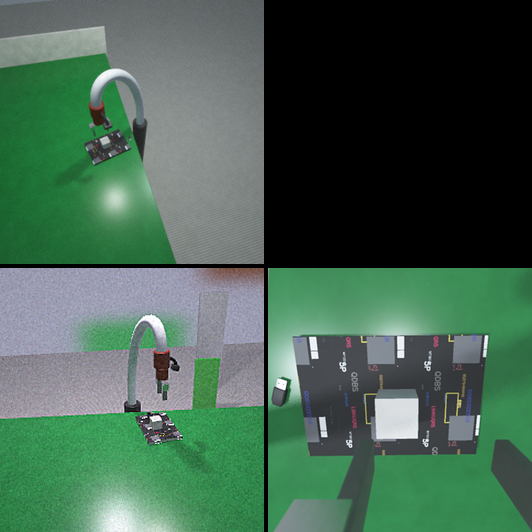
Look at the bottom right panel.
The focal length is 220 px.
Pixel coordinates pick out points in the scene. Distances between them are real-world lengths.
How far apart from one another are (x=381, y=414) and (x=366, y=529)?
8.86 inches

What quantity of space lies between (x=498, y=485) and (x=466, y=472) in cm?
5.5

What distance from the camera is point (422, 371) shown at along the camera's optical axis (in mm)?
264

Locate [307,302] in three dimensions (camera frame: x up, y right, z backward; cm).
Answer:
(11.2, -10.7, -25.7)

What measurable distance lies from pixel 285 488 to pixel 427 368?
0.889 feet

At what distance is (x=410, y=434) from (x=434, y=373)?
0.08 m

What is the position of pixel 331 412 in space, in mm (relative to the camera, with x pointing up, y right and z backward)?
(-15, -85, -277)

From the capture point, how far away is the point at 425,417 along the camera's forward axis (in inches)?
11.01

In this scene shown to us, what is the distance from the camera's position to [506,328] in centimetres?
26.6

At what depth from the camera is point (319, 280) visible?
251 millimetres

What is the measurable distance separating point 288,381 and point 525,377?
0.987ft

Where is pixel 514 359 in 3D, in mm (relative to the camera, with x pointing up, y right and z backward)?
(50, 143, -276)

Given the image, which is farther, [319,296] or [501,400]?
[501,400]

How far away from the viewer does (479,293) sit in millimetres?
256

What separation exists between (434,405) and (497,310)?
0.13 m

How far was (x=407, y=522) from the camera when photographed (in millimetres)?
342

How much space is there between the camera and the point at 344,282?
0.25 meters

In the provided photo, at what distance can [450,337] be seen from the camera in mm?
254

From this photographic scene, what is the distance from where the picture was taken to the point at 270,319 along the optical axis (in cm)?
26.2
